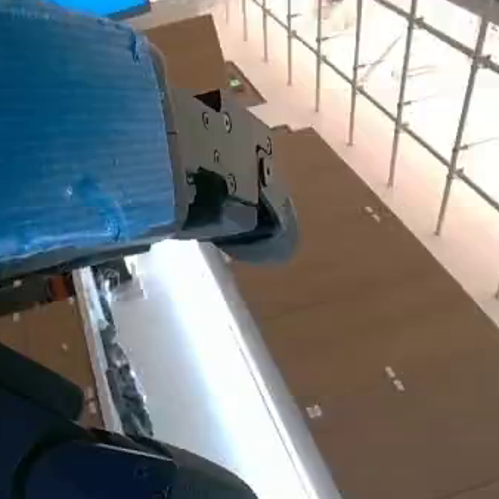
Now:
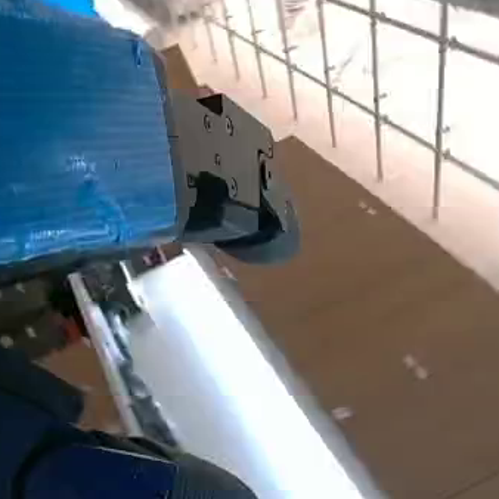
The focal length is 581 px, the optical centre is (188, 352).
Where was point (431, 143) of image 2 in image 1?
[447, 159]
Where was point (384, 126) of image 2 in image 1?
[403, 133]
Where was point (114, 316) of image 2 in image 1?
[103, 280]
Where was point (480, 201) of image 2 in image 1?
[484, 224]
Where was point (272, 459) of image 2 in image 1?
[238, 447]
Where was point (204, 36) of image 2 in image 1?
[238, 10]
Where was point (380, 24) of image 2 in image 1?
[417, 29]
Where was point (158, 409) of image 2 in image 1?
[134, 380]
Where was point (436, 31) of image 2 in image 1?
[472, 47]
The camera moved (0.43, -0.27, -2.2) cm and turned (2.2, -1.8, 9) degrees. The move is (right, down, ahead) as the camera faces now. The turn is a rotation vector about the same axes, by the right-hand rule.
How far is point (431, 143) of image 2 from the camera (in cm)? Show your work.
Match in image 1: (447, 159)
Lens distortion: small
With the camera's turn undone = (447, 159) rotated by (-2.2, 1.8, -9) degrees = (434, 142)
Parallax in x = 434 - 431 = 3 px, too small to triangulate
Estimated depth ~ 362.2 cm
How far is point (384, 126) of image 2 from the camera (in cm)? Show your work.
Match in image 1: (403, 133)
Lens distortion: small
With the camera's turn undone = (403, 133) rotated by (-2.2, 1.8, -9) degrees = (385, 124)
Parallax in y = 124 - 126 = -2 px, too small to triangulate
Estimated depth ~ 395.3 cm
